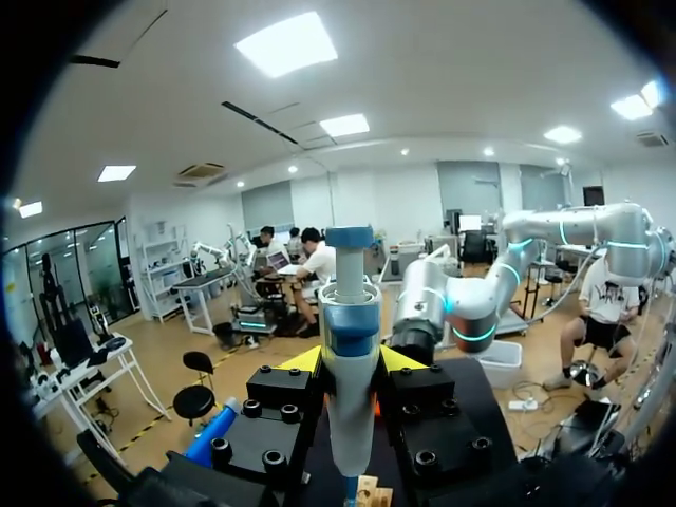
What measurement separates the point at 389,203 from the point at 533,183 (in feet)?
13.549

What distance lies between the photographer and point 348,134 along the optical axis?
3150 mm

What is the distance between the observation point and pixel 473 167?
451.8 cm

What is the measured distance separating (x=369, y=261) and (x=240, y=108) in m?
3.113

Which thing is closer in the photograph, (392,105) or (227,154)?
(392,105)

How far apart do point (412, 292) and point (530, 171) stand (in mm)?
6465

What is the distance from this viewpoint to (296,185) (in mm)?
5479

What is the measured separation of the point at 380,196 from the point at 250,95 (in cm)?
393.7

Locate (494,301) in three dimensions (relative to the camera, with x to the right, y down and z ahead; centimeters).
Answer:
(28.2, 7.3, 36.1)

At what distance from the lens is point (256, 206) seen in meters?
5.810

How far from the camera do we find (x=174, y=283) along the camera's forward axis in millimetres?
3478

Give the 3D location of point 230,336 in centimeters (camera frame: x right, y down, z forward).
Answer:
(-137.7, 85.6, 228.0)

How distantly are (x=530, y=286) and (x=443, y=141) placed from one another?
9.414 ft

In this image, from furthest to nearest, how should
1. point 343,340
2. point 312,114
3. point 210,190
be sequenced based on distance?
point 210,190 → point 312,114 → point 343,340

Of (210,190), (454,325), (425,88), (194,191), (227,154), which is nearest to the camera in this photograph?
(454,325)

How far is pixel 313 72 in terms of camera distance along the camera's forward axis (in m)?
1.390

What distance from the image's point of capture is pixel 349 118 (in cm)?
240.5

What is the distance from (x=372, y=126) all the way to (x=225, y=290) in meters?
4.493

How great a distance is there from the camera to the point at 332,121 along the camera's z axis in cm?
245.0

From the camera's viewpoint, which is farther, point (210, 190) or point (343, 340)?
point (210, 190)

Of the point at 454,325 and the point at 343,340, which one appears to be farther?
the point at 454,325

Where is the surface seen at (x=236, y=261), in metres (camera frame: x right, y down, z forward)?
(-1.517, -0.029, 2.775)

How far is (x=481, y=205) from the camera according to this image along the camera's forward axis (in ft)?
15.413
